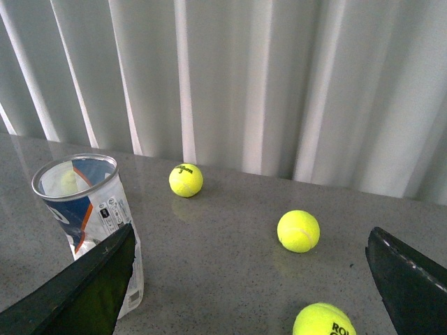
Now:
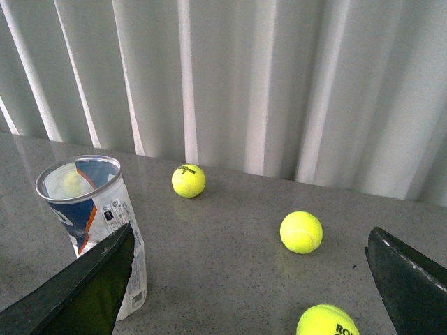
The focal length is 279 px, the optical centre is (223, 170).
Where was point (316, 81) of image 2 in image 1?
[313, 80]
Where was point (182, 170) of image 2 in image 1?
[179, 169]
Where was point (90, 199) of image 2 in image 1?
[86, 197]
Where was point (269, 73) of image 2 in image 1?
[266, 72]
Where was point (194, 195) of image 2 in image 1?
[191, 195]
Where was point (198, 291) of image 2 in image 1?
[195, 290]
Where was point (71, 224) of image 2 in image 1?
[67, 222]
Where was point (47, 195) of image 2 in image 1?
[43, 193]
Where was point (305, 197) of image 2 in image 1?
[303, 196]
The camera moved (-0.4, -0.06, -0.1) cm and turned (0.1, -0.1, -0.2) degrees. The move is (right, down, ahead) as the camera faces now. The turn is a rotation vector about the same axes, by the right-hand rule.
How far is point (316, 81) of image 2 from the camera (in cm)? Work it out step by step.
Match in image 1: (313, 80)
Lens distortion: small
With the camera's turn undone = (313, 80) rotated by (-0.1, 0.1, 0.2) degrees = (314, 81)
Parallax in x = 314 - 316 = -2 px, too small to triangulate
Depth by eye ≈ 54.3 cm
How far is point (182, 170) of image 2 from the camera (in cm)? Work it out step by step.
Match in image 1: (179, 169)
Lens distortion: small
With the camera's turn undone = (179, 169) rotated by (-0.1, 0.1, 0.2) degrees = (180, 169)
Parallax in x = 180 - 182 = -2 px, too small to triangulate
Depth by eye ≈ 56.1 cm
